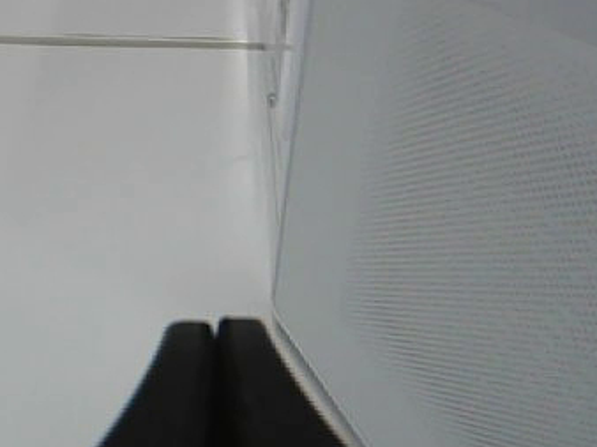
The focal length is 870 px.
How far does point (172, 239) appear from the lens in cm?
42.3

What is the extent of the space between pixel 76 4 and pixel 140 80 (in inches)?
4.05

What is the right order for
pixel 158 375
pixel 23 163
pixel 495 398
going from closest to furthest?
pixel 158 375, pixel 495 398, pixel 23 163

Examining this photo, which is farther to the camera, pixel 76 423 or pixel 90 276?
pixel 90 276

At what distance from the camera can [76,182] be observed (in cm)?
44.9

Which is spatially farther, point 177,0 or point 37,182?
point 177,0

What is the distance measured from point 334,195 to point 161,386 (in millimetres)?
190

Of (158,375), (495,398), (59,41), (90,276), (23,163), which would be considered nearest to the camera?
(158,375)

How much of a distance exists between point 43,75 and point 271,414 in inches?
18.19

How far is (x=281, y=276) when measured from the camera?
1.100ft

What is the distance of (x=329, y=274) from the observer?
0.30 meters

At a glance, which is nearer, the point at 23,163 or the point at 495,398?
the point at 495,398

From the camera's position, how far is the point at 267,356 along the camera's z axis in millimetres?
107

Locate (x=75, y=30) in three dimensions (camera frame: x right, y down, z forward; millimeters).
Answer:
(-146, -126, 553)

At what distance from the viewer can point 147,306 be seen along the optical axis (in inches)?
15.45

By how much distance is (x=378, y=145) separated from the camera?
0.836ft

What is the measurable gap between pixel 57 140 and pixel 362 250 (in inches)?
9.91

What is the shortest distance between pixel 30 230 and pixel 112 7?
0.21 m

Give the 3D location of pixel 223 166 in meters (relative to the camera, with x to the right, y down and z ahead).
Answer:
(-0.040, -0.030, 0.464)

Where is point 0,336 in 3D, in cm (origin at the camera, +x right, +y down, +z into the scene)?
(-13.0, 4.9, 37.6)

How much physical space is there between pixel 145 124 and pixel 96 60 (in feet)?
0.24

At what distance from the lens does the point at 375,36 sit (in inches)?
9.38

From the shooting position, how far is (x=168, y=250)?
0.42 m
